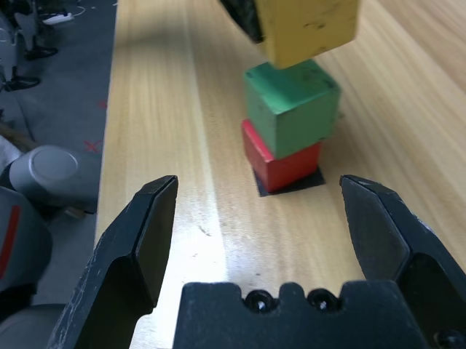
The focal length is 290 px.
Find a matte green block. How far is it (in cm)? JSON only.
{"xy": [293, 103], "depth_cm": 14.9}
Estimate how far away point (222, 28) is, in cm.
33.3
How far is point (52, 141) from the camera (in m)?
1.451
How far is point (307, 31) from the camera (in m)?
0.119
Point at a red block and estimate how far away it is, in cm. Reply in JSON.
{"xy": [281, 161], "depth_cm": 18.2}
